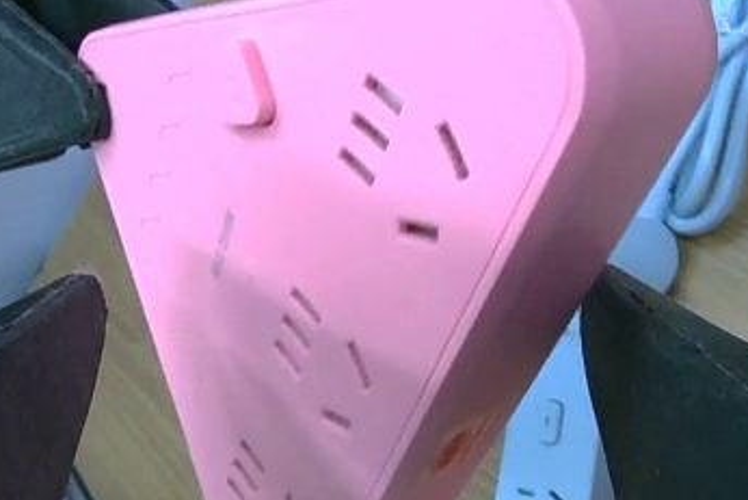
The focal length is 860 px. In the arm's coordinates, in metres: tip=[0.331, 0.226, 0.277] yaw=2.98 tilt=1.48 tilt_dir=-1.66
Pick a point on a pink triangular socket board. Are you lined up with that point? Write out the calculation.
Pink triangular socket board: pixel (377, 180)
Where the gripper would land if lowered vertically: (339, 287)
Offset right in the image: about 0.026 m
Offset up in the image: about 0.000 m
Image right, in the arm's axes = (cos(yaw), sin(yaw)) = (cos(2.98), sin(2.98)) = (-0.987, 0.161)
Image up, in the arm's axes = (-sin(yaw), cos(yaw)) = (-0.161, -0.987)
Move = offset right * image right + offset up * image up = 0.026 * (-0.987, 0.161) + 0.000 * (-0.161, -0.987) = (-0.026, 0.004) m
Target = tip + move = (0.331, 0.226) + (-0.026, 0.004) = (0.305, 0.230) m
Distance to move = sqrt((-0.026)^2 + 0.004^2) = 0.026 m
Lined up (within 0.02 m)? 0.026 >= 0.02, so no
